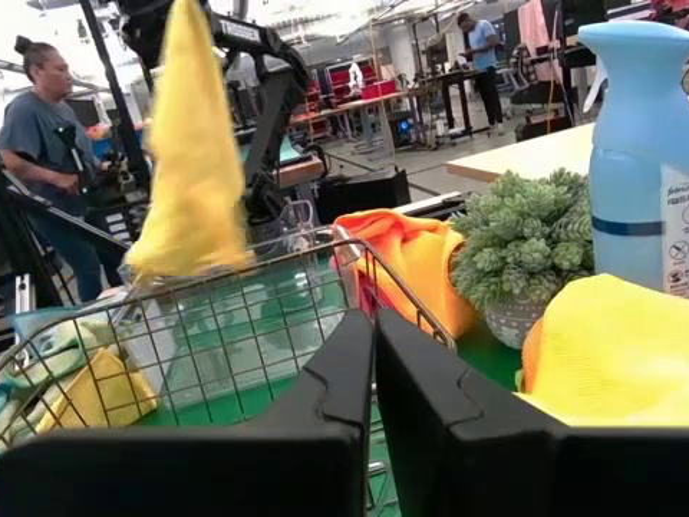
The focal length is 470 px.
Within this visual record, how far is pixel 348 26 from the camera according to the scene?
16.379ft

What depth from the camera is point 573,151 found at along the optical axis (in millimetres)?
987

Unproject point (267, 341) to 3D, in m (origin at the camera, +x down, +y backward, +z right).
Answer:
(0.078, -0.437, -0.073)

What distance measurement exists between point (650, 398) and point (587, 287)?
8.0cm

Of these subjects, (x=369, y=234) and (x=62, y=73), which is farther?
(x=62, y=73)

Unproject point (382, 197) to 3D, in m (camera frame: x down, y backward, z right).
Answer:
(-0.375, -2.879, 0.229)

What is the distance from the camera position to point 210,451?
3.4 centimetres

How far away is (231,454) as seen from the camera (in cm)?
3.4

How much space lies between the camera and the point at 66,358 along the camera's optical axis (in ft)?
1.472

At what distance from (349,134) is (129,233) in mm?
3511

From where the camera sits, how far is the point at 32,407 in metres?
0.417

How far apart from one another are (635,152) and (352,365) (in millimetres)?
263

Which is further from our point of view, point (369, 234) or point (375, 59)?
point (375, 59)

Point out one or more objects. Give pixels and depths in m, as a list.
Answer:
- person (48,129): 2.067 m

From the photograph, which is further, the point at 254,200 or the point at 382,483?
the point at 254,200

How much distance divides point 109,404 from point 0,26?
490.9 cm

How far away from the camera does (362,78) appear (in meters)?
5.123

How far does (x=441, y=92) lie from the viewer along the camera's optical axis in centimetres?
518.8
